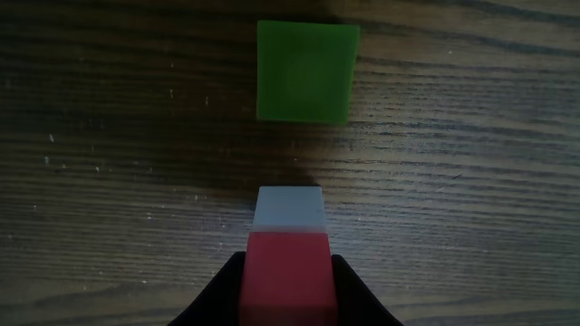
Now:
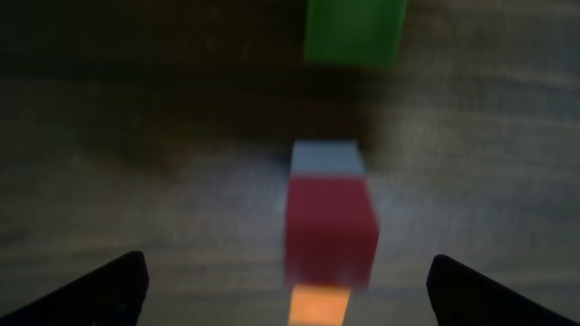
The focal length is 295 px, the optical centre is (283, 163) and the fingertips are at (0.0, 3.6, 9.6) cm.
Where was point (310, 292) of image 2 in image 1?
out of view
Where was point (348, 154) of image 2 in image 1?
[313, 202]
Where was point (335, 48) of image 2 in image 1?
[288, 111]
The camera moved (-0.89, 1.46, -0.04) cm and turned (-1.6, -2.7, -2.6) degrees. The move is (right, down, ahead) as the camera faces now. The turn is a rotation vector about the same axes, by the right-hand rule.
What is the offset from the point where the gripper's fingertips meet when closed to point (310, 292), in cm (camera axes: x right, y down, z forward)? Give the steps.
In image 1: out of view, so can't triangulate
Depth ~ 12.5 cm
Right of the camera = (x - centre x) * depth / focal length = (310 - 283) * 12.5 / 295 = 1.1 cm
Down from the camera = (y - centre y) * depth / focal length = (292 - 163) * 12.5 / 295 = 5.5 cm
Offset = (right, down, depth) - fingertips = (1.1, 5.5, 12.5) - (0.0, 3.6, 9.6) = (1.1, 1.9, 2.9) cm
Between the fingers? no
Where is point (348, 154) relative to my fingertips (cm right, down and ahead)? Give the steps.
In image 1: (313, 202)
Lens distortion: small
Corrected for the turn = (313, 202) rotated by (1.6, 2.7, 2.6) degrees = (325, 195)
Shift in y = 195 - 154 = 41 px
Pixels from centre = 195 - 163 = 32 px
Depth = (focal length * move down - pixels from centre * move ahead) / shift = (295 * 1.46 - 32 * (-0.04)) / 41 = (430.7 - (-1.28)) / 41 = 431.98 / 41 = 10.5 cm
Right of the camera = (x - centre x) * depth / focal length = (348 - 283) * 10.5 / 295 = 2.3 cm
Down from the camera = (y - centre y) * depth / focal length = (154 - 163) * 10.5 / 295 = -0.3 cm
Offset = (right, down, depth) - fingertips = (2.3, -0.3, 10.5) - (0.0, 3.6, 9.6) = (2.3, -3.9, 0.9) cm
Between the fingers? no
